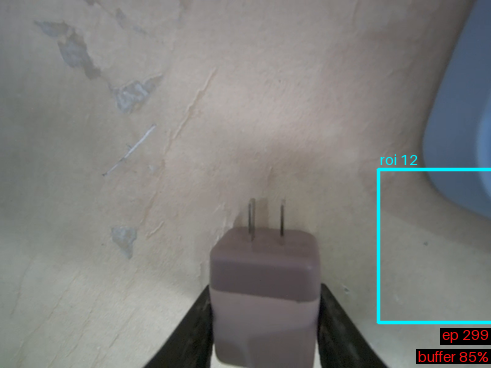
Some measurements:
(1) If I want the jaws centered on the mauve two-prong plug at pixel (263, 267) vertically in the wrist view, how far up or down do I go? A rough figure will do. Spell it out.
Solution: Up three centimetres
